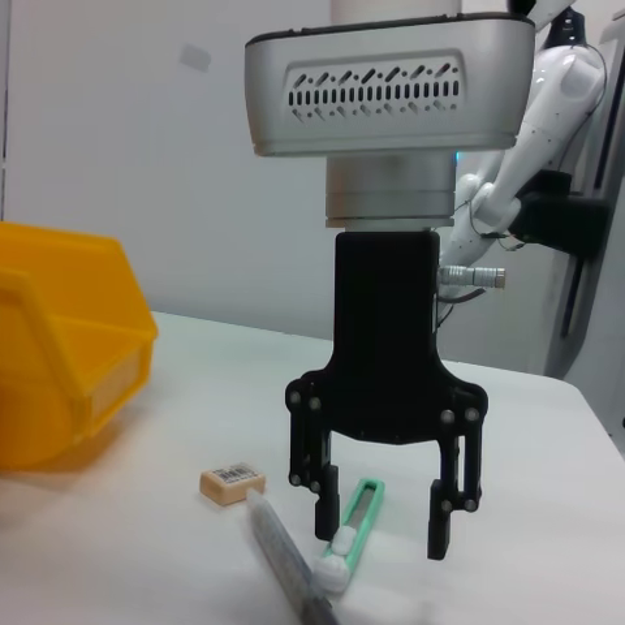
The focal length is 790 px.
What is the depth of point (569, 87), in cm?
175.3
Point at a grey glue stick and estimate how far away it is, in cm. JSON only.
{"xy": [285, 559], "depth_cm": 37.9}
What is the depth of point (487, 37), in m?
0.255
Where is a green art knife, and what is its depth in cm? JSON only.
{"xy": [354, 520], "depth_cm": 43.4}
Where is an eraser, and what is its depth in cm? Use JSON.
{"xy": [233, 486], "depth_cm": 44.6}
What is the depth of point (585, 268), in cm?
194.4
